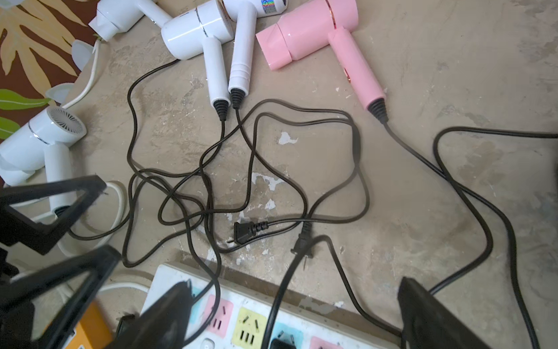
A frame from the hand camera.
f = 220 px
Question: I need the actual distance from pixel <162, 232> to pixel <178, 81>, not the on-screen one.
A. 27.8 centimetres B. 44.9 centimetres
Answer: A

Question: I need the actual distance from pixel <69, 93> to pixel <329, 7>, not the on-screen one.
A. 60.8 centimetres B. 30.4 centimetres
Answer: A

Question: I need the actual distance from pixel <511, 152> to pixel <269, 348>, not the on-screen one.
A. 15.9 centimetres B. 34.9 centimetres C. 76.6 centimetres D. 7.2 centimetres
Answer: B

